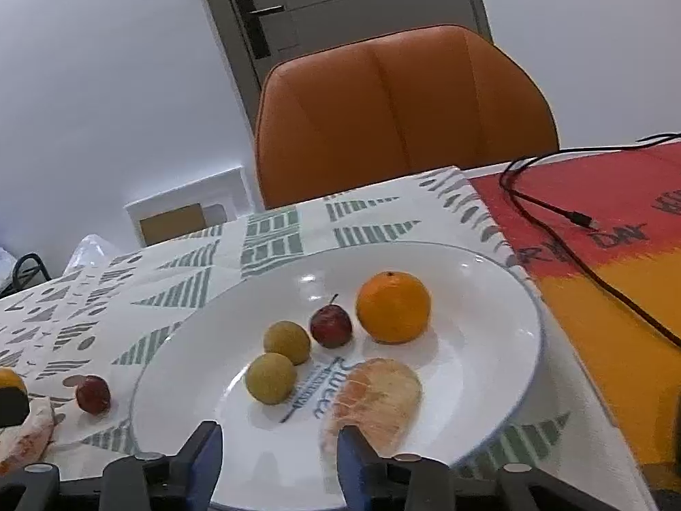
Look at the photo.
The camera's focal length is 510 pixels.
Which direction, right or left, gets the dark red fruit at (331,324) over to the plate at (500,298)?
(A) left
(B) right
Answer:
(B)
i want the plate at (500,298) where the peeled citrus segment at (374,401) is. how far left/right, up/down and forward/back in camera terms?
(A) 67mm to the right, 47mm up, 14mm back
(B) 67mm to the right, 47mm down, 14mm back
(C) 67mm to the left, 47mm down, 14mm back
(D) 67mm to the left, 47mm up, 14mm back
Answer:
(C)
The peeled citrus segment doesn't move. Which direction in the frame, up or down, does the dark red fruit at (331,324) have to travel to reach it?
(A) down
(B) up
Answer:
(A)
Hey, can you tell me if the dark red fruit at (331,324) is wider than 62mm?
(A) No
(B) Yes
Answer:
(A)
